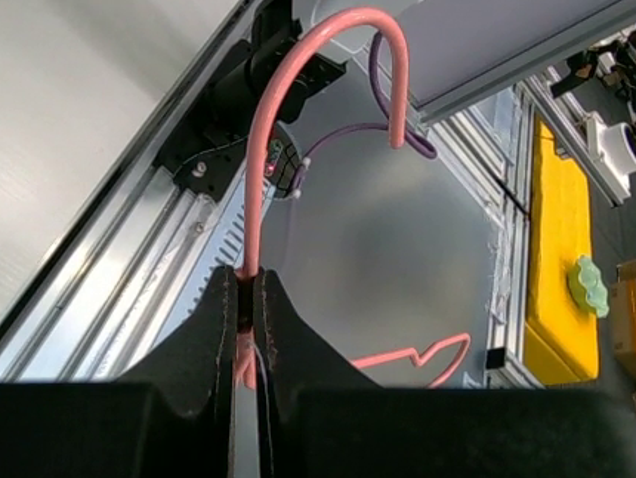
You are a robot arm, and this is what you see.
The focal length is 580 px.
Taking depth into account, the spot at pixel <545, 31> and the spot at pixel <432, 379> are eighteen inches apart.
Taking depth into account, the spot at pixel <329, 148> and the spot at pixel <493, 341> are fourteen inches apart.
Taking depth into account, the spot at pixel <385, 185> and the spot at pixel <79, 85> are sixteen inches apart.
